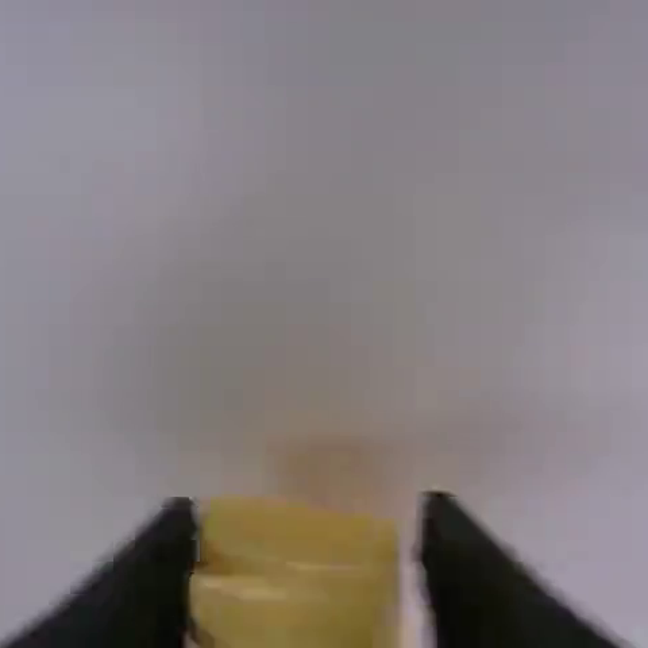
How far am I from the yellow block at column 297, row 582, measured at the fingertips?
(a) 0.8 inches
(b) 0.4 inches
b
